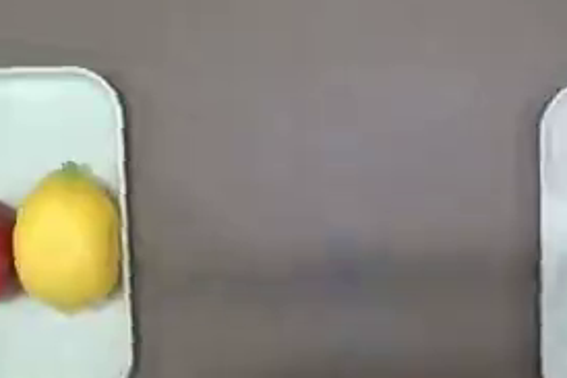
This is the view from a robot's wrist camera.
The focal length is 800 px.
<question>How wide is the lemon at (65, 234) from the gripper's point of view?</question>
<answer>6.1 cm</answer>
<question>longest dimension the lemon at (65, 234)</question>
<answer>8.9 cm</answer>
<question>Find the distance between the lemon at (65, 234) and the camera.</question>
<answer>46.8 cm</answer>
